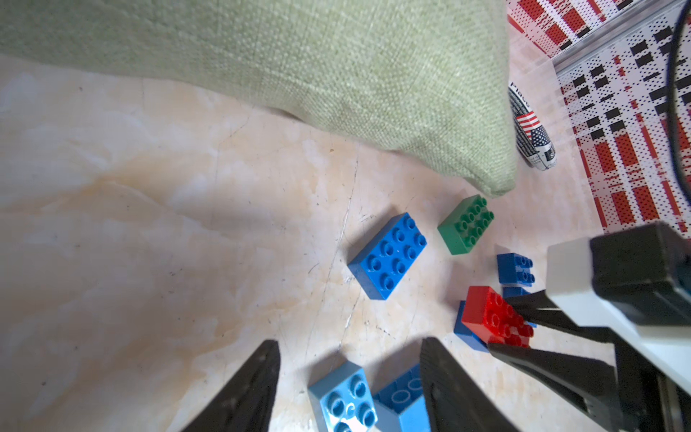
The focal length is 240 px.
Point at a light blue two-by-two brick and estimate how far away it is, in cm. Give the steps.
Pixel: (344, 396)
Endpoints: (322, 413), (370, 390)
Span in the image = √((370 − 322)² + (413 − 390)²) = 53 px
Actual span ≈ 3.0 cm
Distance from the camera = focal length × actual span ÷ span in the image = 240 × 3.0 ÷ 53 = 13.6 cm
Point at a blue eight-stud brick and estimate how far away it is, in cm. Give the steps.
Pixel: (389, 255)
Endpoints: (361, 287), (418, 228)
Span in the image = √((418 − 361)² + (287 − 228)²) = 82 px
Actual span ≈ 6.7 cm
Distance from the camera = focal length × actual span ÷ span in the image = 240 × 6.7 ÷ 82 = 19.6 cm
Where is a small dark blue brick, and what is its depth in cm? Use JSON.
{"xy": [515, 266], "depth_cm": 27.0}
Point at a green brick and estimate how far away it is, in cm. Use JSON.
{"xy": [465, 224], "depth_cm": 23.5}
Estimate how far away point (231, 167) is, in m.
0.158
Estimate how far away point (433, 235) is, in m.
0.241
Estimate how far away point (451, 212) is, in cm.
25.9
